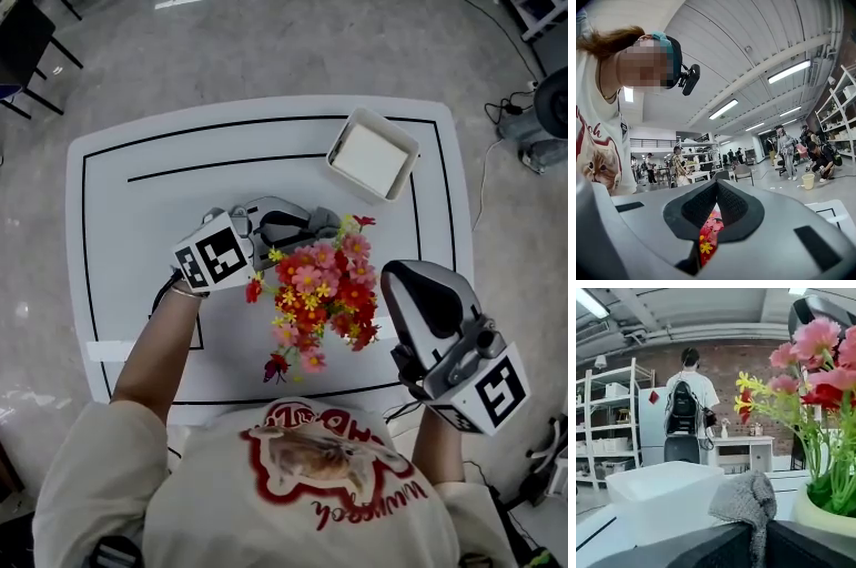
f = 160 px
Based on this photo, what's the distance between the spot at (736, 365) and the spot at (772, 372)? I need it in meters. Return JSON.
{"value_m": 0.67}

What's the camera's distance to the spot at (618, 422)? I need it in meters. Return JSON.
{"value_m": 2.54}

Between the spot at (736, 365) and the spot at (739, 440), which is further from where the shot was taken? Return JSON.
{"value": "spot at (736, 365)"}

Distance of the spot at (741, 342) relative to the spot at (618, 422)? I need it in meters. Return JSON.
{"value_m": 2.53}

